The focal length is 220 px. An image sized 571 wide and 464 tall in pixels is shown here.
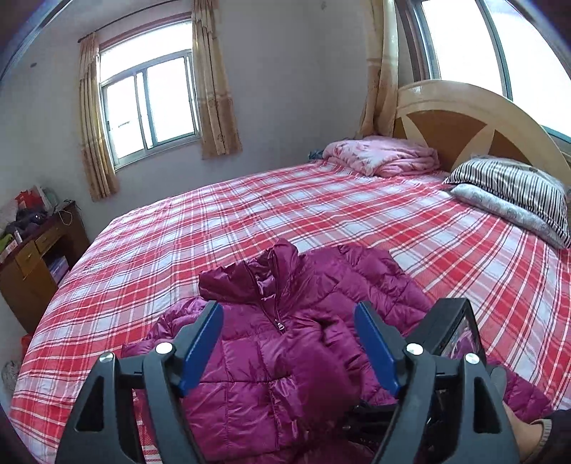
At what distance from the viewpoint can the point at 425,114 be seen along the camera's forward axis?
96.4 centimetres

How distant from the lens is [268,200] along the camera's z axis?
0.829 m

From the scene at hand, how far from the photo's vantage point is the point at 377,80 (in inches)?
43.01

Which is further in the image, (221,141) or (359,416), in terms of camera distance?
(221,141)

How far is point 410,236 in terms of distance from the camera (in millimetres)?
492

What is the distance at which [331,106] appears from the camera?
6.426 ft

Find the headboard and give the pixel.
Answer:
(474, 118)

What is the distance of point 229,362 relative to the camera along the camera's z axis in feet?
0.799

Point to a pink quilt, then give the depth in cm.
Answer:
(385, 155), 95.4 cm

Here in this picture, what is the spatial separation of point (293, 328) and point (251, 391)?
111 mm

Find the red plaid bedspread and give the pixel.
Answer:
(321,213)

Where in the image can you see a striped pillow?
[514, 188]

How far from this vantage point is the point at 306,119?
204.5cm

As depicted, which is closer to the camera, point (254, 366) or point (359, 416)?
point (359, 416)

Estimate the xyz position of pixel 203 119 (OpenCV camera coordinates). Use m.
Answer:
(-0.781, -1.155, 1.660)

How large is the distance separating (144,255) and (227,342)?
19.89 inches

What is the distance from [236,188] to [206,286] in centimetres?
81.0

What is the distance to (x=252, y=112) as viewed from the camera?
1853 millimetres

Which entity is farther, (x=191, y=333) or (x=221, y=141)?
(x=221, y=141)

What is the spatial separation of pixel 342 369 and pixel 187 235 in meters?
0.616

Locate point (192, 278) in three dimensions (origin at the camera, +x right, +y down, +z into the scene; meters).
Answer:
(-0.214, 0.074, 0.453)
